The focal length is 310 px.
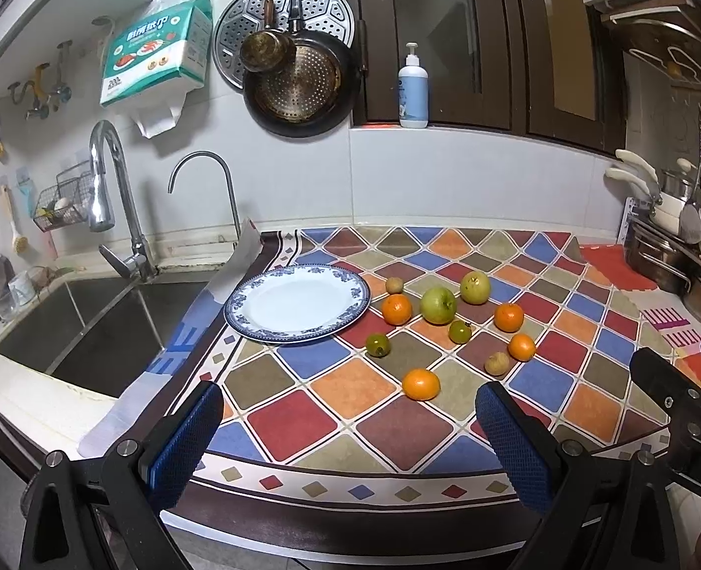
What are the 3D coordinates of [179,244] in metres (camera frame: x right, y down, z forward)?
(-0.424, -0.103, 0.674)

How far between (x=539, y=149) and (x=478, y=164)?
0.158 meters

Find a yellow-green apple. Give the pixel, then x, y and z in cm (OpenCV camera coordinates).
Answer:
(475, 287), at (18.0, 0.2, 41.5)

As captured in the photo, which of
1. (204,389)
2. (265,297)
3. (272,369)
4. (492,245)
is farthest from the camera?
(492,245)

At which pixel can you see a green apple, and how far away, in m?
[438,305], 0.378 m

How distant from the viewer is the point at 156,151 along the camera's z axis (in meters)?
0.568

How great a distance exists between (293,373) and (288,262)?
306mm

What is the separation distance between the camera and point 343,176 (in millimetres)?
600

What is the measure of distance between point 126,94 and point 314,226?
1.645ft

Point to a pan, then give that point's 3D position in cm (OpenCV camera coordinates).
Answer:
(298, 87), at (-9.4, -36.2, 47.2)

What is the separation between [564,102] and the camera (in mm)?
518

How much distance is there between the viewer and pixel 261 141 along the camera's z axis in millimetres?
565

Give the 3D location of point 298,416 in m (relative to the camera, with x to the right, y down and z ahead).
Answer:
(-0.051, 0.128, 0.278)

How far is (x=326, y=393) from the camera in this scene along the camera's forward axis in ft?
0.999

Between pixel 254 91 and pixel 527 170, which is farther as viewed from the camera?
pixel 527 170

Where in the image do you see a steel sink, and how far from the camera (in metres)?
(89, 327), 0.454 metres

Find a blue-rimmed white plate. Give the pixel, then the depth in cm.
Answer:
(298, 304), 45.5 cm

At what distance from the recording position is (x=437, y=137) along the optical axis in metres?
0.546

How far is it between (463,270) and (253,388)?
0.410 metres

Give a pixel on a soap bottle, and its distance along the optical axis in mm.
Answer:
(413,90), 505 mm

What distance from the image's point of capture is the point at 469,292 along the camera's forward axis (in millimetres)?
423

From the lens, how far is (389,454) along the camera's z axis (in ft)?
0.774

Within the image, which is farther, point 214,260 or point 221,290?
point 214,260
